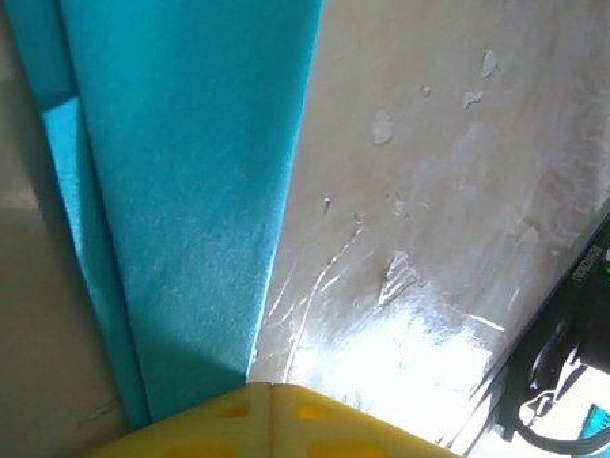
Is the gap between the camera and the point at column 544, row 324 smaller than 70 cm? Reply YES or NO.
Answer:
YES
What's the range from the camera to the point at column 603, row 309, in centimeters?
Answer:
Approx. 31.8 cm
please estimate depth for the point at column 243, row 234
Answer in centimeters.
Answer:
Approx. 7.6 cm
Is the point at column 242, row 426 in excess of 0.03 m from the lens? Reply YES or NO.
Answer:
YES
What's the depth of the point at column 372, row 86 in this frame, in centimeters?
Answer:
Approx. 9.7 cm
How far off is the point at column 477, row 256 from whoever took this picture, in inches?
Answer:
Approx. 6.9 in
